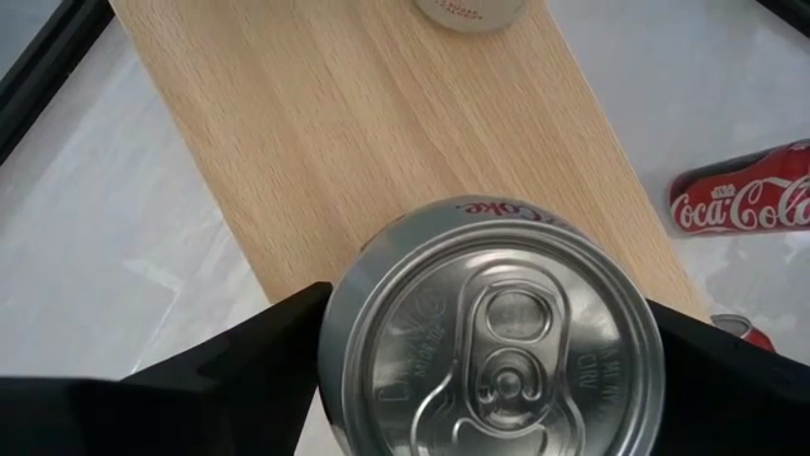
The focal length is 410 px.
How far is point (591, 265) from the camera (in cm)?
7.4
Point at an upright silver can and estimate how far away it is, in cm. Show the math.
Location: (492, 336)
Edge pixels: (322, 327), (656, 327)
Apparent size = 656 - 322 = 334 px
Real size ≈ 6.3 cm
Depth = focal length × real size / apparent size = 410 × 6.3 / 334 = 7.7 cm
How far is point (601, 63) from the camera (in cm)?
39.1
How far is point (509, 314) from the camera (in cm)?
7.3
